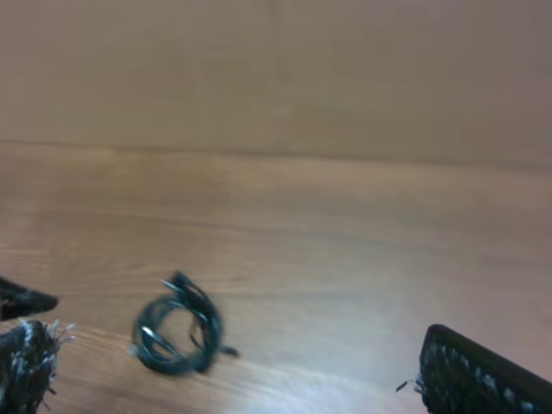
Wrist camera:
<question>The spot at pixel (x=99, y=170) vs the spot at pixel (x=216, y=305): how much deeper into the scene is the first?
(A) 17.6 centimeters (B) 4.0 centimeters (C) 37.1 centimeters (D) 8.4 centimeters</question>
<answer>(A)</answer>
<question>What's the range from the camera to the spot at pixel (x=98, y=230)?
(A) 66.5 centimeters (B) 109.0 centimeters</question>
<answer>(A)</answer>
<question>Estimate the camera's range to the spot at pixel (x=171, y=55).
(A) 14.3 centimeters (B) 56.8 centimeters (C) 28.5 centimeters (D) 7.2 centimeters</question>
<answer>(B)</answer>
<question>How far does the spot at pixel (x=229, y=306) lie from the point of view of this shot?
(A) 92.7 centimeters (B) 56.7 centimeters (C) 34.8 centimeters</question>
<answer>(B)</answer>
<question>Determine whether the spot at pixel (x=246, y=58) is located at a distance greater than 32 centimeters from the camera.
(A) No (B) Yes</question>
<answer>(B)</answer>
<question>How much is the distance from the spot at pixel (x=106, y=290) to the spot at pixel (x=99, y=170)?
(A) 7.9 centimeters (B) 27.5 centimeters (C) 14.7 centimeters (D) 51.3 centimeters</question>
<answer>(B)</answer>
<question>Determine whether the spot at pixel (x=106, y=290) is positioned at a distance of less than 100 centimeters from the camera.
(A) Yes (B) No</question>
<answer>(A)</answer>
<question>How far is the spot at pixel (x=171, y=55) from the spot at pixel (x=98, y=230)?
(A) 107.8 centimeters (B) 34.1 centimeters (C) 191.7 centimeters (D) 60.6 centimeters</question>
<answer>(B)</answer>
